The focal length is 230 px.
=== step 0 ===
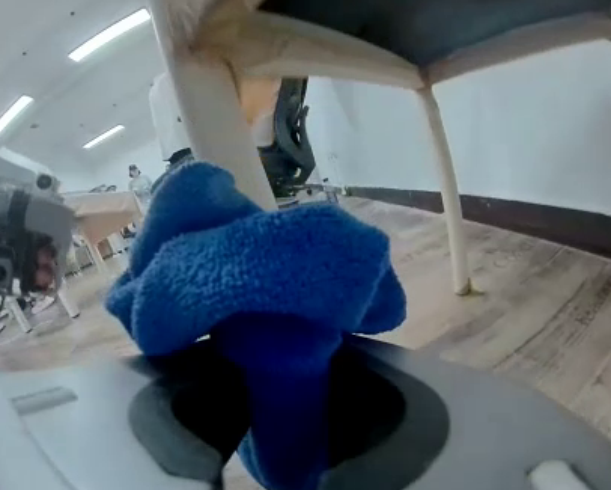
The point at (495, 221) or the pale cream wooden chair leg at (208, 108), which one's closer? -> The pale cream wooden chair leg at (208, 108)
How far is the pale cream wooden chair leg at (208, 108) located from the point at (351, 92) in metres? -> ~1.264 metres
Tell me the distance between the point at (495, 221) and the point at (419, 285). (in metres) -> ~0.335 metres
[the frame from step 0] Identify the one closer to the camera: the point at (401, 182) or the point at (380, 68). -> The point at (380, 68)
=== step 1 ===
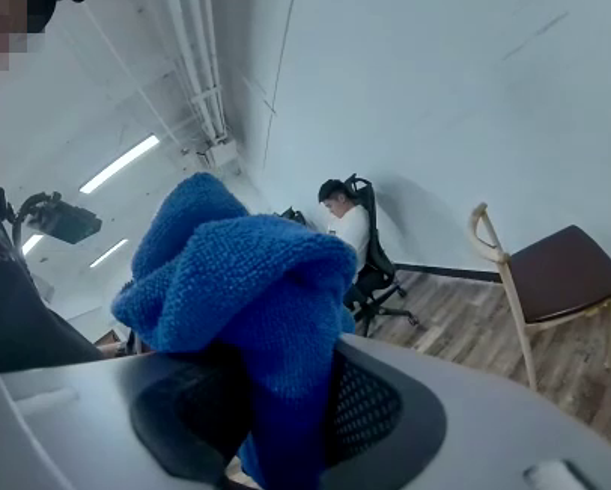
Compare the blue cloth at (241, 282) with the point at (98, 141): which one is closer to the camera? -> The blue cloth at (241, 282)
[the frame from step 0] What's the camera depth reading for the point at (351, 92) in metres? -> ~1.054 metres
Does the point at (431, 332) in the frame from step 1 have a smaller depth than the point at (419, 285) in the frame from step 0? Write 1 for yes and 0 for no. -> 0
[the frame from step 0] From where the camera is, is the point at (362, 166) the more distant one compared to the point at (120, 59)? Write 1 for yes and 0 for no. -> 0
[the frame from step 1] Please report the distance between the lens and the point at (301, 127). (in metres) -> ~1.980 metres
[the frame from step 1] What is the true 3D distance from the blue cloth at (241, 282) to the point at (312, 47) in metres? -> ~1.759 metres
